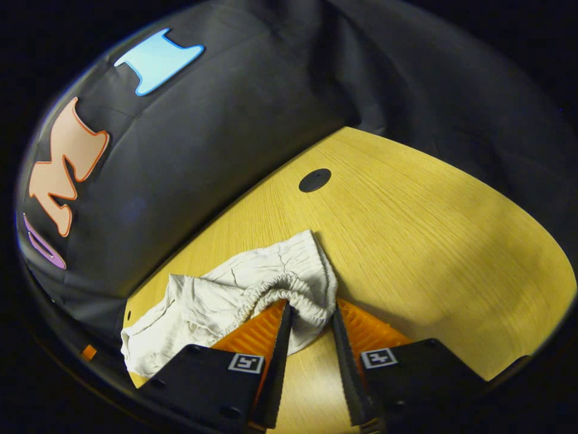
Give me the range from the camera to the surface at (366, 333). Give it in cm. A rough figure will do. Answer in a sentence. From the lens, the surface at (366, 333) is about 9 cm away.
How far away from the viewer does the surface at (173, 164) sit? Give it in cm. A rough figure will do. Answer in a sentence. The surface at (173, 164) sits 33 cm from the camera.
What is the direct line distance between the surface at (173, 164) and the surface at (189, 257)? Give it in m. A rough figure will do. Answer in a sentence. From the surface at (173, 164) to the surface at (189, 257) it is 0.23 m.
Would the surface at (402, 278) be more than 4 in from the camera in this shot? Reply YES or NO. YES
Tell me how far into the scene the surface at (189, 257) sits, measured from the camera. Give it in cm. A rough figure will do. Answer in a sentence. The depth of the surface at (189, 257) is 40 cm.
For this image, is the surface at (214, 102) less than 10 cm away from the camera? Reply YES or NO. NO
